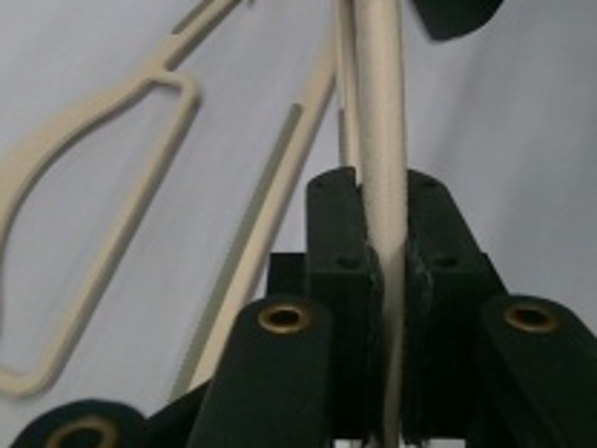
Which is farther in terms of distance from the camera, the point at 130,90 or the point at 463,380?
the point at 130,90

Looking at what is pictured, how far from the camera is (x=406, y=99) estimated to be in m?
0.287

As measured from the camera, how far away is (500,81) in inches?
11.37

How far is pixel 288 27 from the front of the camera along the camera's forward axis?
312mm

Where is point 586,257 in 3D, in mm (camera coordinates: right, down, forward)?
(114, 13, 245)

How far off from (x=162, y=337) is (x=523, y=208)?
6.03 inches

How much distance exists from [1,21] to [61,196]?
0.401ft

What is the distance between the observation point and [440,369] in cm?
8.2

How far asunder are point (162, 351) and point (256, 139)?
0.334 feet

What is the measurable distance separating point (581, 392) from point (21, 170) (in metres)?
0.261

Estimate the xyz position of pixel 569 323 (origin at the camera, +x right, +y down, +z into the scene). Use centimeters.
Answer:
(3.1, 1.1, 7.2)

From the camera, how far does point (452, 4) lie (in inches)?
4.35

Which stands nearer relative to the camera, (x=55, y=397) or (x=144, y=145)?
(x=55, y=397)

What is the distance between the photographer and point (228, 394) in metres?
0.063

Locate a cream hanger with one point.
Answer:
(383, 110)

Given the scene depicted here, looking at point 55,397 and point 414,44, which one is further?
point 414,44

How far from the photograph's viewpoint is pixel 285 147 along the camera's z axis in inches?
10.72

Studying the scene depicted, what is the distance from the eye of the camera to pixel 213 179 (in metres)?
0.269
